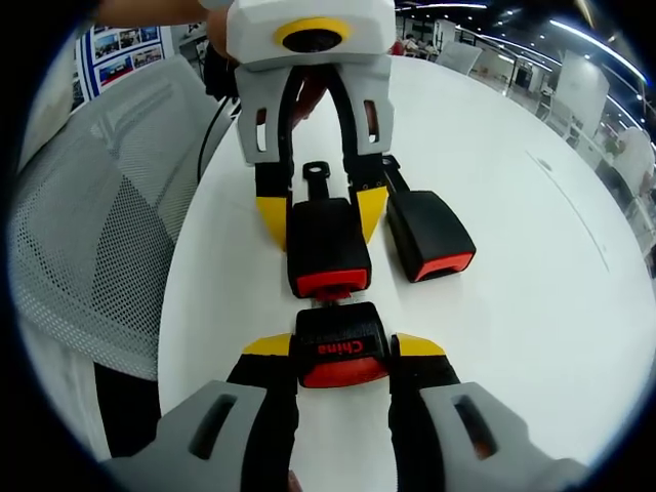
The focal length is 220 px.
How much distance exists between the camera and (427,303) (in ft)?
0.464

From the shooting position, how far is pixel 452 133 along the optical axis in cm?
28.7

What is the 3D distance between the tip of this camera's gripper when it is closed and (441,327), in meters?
0.071

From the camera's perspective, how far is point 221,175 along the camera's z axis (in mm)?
234

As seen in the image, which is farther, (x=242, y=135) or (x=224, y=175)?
(x=224, y=175)

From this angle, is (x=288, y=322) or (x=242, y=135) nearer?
(x=242, y=135)

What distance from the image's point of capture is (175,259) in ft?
0.537

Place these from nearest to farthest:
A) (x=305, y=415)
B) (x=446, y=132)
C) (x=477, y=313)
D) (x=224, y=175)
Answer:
(x=305, y=415), (x=477, y=313), (x=224, y=175), (x=446, y=132)

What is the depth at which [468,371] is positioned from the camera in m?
0.109

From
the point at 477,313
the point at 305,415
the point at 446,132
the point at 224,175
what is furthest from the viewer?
the point at 446,132

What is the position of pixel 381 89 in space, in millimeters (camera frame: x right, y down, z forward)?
(29, -93, 103)

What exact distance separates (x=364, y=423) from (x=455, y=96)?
65.2 centimetres

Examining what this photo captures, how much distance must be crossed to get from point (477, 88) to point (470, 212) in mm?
713

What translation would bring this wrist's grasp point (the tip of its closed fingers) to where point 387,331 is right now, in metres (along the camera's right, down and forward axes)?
(0.031, -0.006, 0.006)

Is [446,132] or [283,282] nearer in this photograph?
[283,282]

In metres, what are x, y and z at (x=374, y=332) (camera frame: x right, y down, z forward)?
(0.022, 0.047, 0.111)

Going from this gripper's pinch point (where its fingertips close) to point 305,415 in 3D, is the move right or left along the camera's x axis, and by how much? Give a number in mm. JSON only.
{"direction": "left", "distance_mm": 21}

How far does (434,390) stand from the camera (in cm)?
5.6

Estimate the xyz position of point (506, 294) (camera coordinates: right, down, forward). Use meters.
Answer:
(0.149, 0.042, 0.140)

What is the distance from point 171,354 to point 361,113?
0.212 meters

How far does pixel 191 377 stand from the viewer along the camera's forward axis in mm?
107

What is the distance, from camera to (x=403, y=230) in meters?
0.148

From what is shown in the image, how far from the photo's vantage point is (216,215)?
194 millimetres

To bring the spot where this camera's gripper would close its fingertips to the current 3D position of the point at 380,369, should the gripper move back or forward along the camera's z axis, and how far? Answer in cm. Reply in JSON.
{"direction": "back", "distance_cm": 2.8}

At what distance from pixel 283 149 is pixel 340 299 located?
0.100 meters

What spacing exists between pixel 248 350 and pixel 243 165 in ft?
0.746

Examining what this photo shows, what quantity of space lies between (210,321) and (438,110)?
491 millimetres
